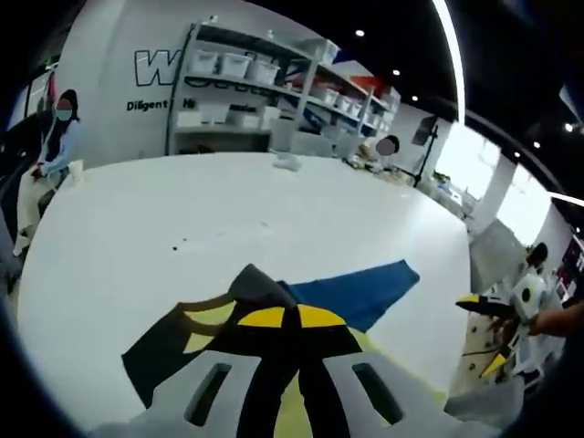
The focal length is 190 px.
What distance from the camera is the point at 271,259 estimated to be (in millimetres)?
385

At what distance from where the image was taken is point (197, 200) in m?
0.486

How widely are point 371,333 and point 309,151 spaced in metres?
1.305

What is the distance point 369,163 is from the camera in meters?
1.392

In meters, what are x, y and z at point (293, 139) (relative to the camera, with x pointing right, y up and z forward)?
(-0.017, 0.533, 1.230)

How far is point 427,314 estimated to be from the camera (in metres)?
0.337

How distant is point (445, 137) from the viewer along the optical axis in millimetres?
3928

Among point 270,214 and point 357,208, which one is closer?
point 270,214

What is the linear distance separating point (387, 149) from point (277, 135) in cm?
127.0

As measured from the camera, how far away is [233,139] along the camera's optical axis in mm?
2370

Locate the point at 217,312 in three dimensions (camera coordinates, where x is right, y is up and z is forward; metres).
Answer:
(-0.117, -0.140, 0.248)

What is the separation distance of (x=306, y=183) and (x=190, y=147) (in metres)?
1.976

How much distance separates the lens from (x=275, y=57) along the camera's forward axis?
2095mm

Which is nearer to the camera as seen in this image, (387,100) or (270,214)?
(270,214)

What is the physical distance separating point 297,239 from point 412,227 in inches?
22.88

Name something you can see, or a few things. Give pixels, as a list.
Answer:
- seated person (55, 137)

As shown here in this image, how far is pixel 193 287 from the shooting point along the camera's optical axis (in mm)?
272

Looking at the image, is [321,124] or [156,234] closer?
[156,234]
